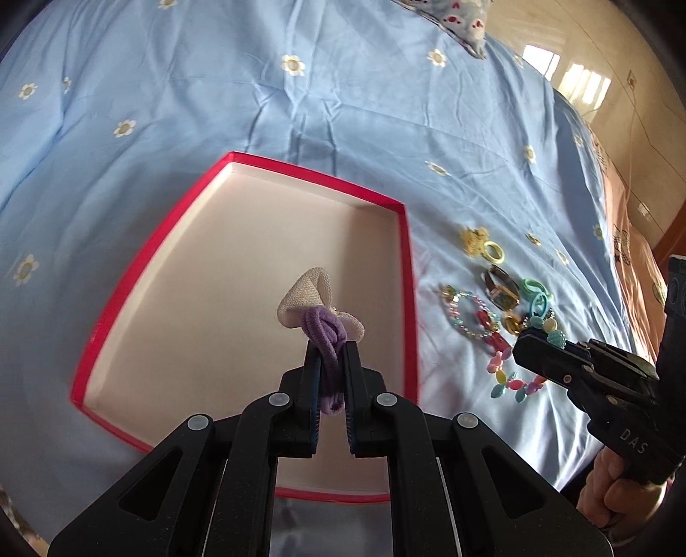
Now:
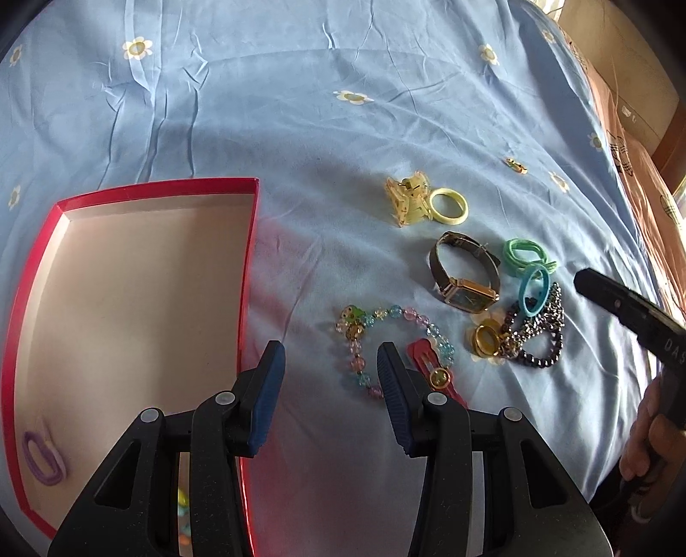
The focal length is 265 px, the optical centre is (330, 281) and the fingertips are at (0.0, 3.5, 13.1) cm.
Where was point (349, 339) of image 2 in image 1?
[448, 301]
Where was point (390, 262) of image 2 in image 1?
[465, 271]
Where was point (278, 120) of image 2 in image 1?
[395, 170]
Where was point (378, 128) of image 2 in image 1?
[455, 196]
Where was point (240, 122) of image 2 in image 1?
[370, 161]
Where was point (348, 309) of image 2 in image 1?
[447, 287]
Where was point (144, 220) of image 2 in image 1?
[312, 199]
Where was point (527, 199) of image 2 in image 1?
[538, 260]
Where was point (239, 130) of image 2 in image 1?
[373, 167]
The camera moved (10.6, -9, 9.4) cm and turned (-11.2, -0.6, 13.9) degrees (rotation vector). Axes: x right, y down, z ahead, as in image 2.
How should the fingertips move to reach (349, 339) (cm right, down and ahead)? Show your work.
Same point in image 1: (448, 301)
Lens distortion: small
With the camera's turn undone = (448, 301) rotated by (11.2, 0.6, -13.9) degrees = (448, 219)
Parallax in y = 219 - 339 = -120 px
Pixels from centre = 219 - 281 = -62 px
Depth = (focal length · move down - pixels from centre · move ahead) / parallax = (265 · (-9) - (-62) · 9.4) / (-120) = (-2385 - (-582.8)) / (-120) = -1802.2 / (-120) = 15.0 cm
Right of the camera = (x - centre x) · depth / focal length = (349 - 330) · 15.0 / 265 = 1.1 cm
Down from the camera = (y - centre y) · depth / focal length = (339 - 281) · 15.0 / 265 = 3.3 cm
From the fingertips = (right, down, depth) - fingertips = (1.1, 3.3, 15.0) - (0.0, 3.5, 13.1) = (1.1, -0.2, 1.9) cm
Between the fingers? no
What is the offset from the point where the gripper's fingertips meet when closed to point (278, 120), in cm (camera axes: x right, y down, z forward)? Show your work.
Same point in image 1: (395, 170)
Lens distortion: too large to triangulate
Depth by eye ≈ 23.5 cm
Right of the camera ≈ -5.4 cm
Down from the camera ≈ -16.8 cm
From the fingertips = (right, down, depth) - fingertips = (-5.4, -16.8, 23.5) - (0.0, 3.5, 13.1) = (-5.4, -20.3, 10.4) cm
Between the fingers? no
